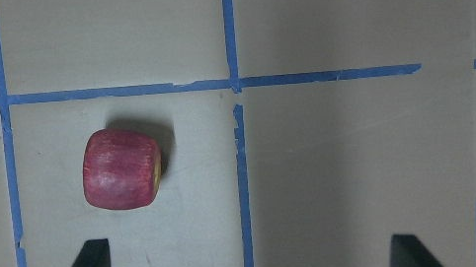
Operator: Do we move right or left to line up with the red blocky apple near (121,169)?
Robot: left
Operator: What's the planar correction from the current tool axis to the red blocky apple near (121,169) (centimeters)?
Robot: 9 cm left, 5 cm down
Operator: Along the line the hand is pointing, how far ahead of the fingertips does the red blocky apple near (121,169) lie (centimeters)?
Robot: 24 cm
